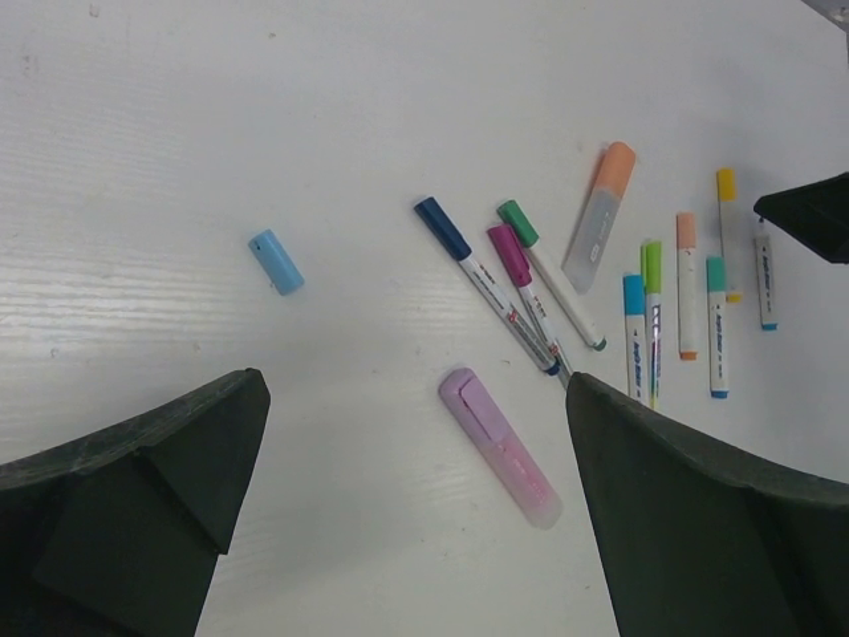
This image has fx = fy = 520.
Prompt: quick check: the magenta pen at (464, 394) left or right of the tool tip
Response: Right.

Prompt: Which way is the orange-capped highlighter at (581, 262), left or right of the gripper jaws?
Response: Right.

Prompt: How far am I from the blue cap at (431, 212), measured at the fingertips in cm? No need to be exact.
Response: ~16 centimeters.

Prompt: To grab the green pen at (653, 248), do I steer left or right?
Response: Right.

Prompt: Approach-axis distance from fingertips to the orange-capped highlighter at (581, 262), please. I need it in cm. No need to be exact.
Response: ~17 centimeters.

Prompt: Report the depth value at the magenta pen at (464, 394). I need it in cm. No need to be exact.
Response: ~29 centimeters.

